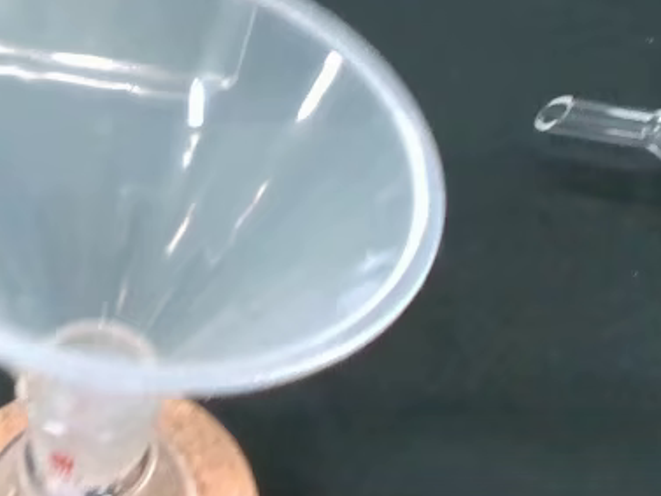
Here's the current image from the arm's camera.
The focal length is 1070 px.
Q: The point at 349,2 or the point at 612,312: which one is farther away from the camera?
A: point at 349,2
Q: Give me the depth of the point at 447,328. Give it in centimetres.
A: 31.2
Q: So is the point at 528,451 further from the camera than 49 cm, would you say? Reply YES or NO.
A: NO.
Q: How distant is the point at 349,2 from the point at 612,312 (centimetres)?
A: 15.3
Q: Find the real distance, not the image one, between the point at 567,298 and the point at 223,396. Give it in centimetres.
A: 10.7
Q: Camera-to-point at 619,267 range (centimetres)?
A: 32.9
